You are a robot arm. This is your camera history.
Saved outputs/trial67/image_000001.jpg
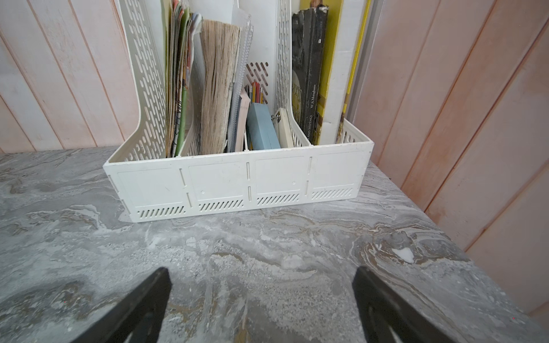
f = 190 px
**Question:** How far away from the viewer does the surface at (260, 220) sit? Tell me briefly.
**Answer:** About 26.6 cm.

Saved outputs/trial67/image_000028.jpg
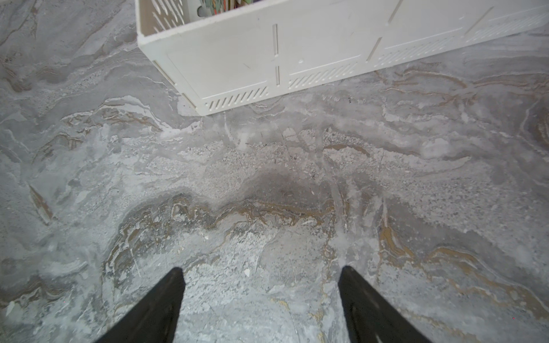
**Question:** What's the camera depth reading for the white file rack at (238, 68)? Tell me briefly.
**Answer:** 14.7 cm or so.

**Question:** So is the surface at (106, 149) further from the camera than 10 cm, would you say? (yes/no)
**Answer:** Yes

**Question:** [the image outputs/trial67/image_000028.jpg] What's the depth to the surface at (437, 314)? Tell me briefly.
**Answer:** Roughly 14.6 cm.

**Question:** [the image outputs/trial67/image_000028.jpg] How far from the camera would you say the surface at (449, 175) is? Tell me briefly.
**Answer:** Maybe 16.3 cm.

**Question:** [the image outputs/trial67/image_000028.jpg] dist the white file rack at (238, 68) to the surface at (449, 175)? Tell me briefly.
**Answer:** roughly 19.5 cm

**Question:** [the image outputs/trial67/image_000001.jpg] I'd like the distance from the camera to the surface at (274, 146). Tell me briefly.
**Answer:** Roughly 27.7 cm from the viewpoint.

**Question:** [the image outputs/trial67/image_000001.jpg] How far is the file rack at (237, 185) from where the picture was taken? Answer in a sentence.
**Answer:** It's roughly 24.6 cm from the lens.

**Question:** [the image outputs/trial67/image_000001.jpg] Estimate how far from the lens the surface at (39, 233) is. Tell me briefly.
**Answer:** Maybe 25.9 cm.

